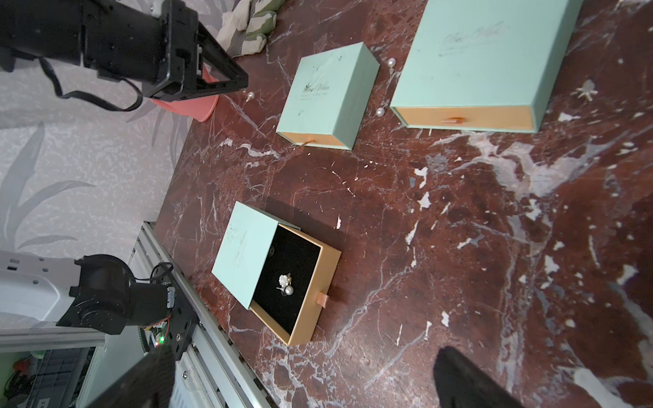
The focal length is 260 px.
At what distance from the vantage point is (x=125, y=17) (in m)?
0.208

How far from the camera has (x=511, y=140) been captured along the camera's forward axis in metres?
0.197

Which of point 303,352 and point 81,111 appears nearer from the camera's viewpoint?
point 303,352

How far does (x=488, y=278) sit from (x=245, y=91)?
0.448 m

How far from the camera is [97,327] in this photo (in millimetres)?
334

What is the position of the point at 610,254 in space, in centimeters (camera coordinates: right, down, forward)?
(14.9, 2.5, 15.6)

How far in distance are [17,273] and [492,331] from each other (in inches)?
18.72

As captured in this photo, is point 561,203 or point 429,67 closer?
point 561,203

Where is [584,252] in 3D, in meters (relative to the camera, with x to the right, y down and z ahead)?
(0.141, 0.025, 0.161)

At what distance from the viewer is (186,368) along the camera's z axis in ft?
1.181

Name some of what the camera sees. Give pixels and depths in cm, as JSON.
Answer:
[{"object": "veined red marble worktop", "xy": [463, 213], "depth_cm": 20.3}, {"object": "larger mint-green box", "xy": [484, 39], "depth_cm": 18.9}, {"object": "tan drawer", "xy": [325, 262], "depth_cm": 24.0}, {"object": "open drawer box", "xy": [245, 251], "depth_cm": 29.2}, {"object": "pearl earring", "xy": [286, 285], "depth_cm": 26.0}, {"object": "closed mint-green box", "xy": [327, 91], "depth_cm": 27.5}]

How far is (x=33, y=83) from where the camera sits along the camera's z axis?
467 millimetres

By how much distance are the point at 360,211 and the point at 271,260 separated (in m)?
0.113

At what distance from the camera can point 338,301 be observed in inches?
9.68

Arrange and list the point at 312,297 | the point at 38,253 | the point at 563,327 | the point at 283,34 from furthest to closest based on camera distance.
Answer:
the point at 38,253 → the point at 283,34 → the point at 312,297 → the point at 563,327

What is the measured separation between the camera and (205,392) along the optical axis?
1.067 ft

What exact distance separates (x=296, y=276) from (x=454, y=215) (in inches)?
5.78

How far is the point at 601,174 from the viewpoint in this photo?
0.166m
